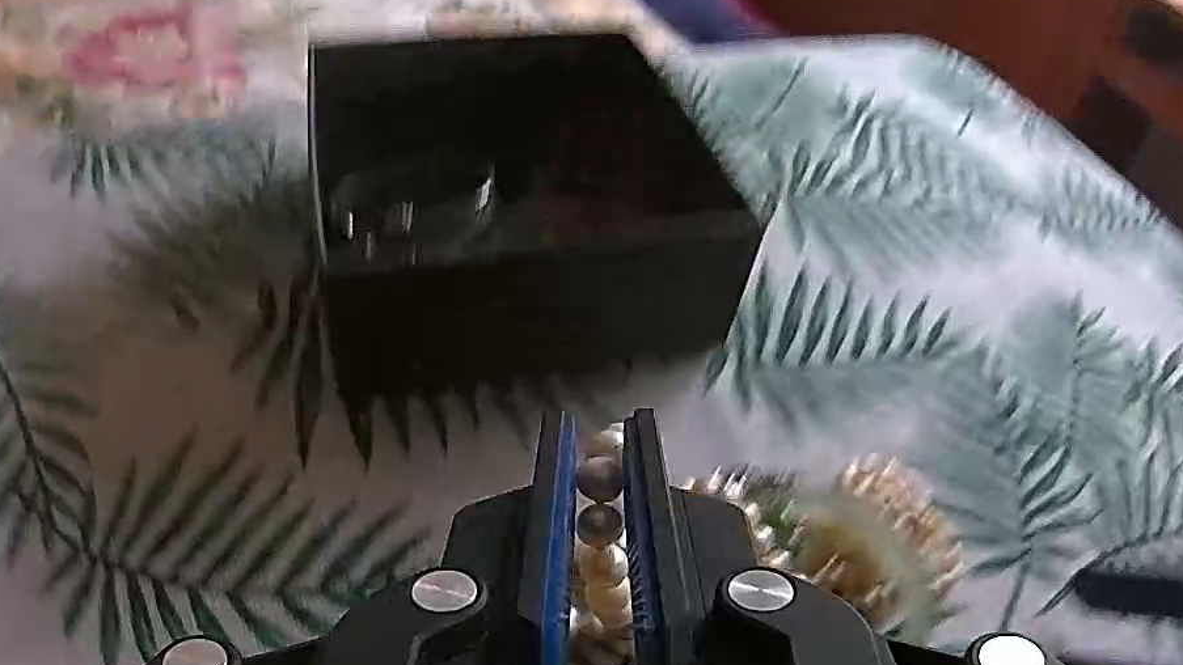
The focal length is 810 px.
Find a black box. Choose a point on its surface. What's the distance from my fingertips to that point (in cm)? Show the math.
Where the fingertips would meet: pixel (599, 443), depth ≈ 13.1 cm
Black box: pixel (619, 244), depth ≈ 21.7 cm
Forward = object depth − fingertip depth = 21.7 − 13.1 = 8.6 cm
Right of the fingertips ≈ 0.5 cm
Down from the fingertips ≈ -3.2 cm
Total distance = √(forward² + right² + down²) = √(8.6² + 0.5² + (-3.2)²) = 9.2 cm
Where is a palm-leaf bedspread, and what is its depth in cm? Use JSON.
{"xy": [15, 420], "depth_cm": 19.6}
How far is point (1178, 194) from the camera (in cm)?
129.9
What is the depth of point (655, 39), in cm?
111.2
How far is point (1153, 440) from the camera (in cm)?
25.3
